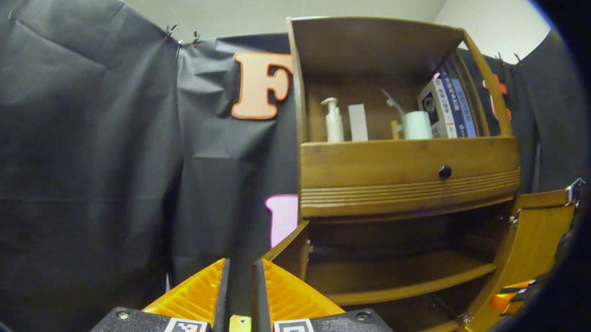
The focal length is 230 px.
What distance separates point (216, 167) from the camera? The depth is 66.7 cm.
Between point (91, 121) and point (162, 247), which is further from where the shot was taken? Point (162, 247) is farther.
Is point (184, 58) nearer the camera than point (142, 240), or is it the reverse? Should be point (142, 240).
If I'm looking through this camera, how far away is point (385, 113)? The camera is 77.8 cm from point (385, 113).
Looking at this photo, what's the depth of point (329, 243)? Looks like 65.6 cm.
